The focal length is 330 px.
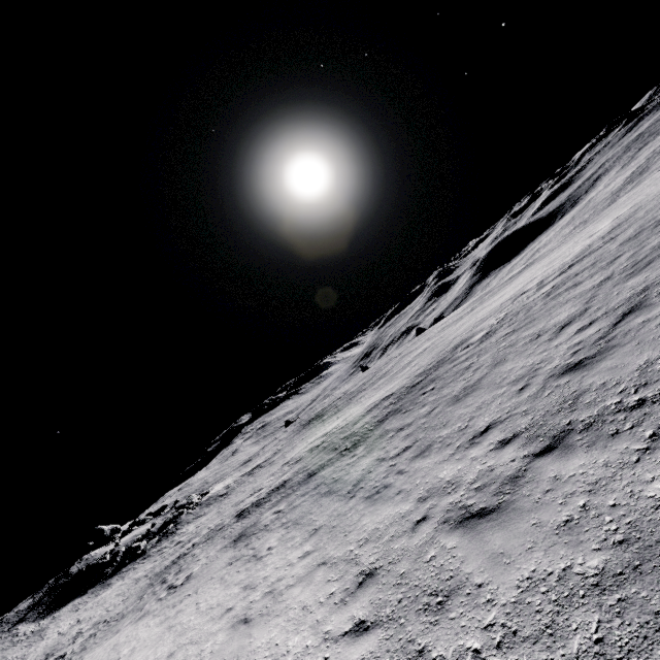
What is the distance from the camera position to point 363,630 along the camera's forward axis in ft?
15.9

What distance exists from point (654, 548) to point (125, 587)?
1299 inches

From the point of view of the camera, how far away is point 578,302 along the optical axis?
33.7 ft

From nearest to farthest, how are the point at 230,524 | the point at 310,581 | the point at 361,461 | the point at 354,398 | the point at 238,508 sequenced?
the point at 310,581 < the point at 361,461 < the point at 230,524 < the point at 238,508 < the point at 354,398

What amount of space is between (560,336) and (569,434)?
15.0 feet

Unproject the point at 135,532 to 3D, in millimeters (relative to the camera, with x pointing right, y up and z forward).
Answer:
(-23084, -24064, 39188)

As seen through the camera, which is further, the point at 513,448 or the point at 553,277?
the point at 553,277

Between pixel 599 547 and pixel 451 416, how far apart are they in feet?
21.4

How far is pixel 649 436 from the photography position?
168 inches

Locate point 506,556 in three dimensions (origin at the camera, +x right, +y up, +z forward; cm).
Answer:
(227, -290, 423)

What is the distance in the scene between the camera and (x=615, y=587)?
3.09 meters

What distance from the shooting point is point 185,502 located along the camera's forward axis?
39.4 metres

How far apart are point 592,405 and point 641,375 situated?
837mm

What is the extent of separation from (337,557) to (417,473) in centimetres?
264

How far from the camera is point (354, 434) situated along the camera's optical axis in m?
17.9

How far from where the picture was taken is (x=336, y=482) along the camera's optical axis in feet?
40.9

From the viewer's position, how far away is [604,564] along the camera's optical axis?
3.32 m

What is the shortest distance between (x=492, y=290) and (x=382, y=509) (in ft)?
89.2

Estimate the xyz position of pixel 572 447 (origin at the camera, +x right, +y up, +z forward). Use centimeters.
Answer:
(376, -181, 511)

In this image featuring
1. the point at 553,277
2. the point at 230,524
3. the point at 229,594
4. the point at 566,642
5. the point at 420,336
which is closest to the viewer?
the point at 566,642

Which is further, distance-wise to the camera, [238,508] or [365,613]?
[238,508]

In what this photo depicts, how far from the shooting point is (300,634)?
18.6 ft

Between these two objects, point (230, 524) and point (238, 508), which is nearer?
point (230, 524)
